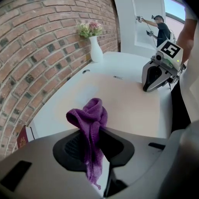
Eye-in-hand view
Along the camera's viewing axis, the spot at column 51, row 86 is 29.7 centimeters out.
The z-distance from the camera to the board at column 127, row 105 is 16.2 centimeters.
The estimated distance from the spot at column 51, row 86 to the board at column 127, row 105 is 41.5 centimeters.
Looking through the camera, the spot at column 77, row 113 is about 8.8 centimeters away.
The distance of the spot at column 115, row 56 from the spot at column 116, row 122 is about 60.6 centimeters.
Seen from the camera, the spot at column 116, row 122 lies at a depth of 14.1 centimeters.
